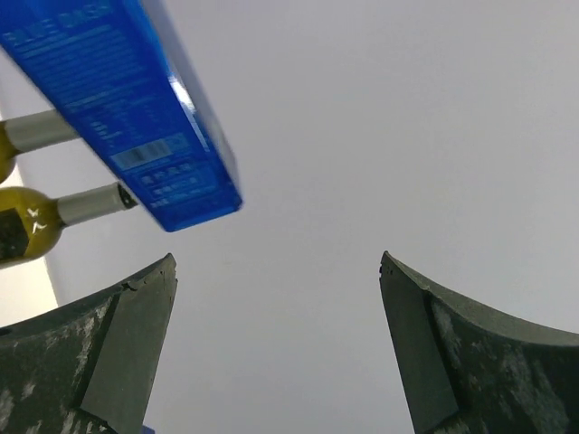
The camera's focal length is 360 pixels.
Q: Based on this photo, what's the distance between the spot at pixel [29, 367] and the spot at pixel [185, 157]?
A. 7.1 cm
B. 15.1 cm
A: B
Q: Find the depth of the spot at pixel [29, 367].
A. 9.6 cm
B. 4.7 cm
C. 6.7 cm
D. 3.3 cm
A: C
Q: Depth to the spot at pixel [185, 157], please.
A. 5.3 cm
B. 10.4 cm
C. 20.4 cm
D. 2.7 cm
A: C
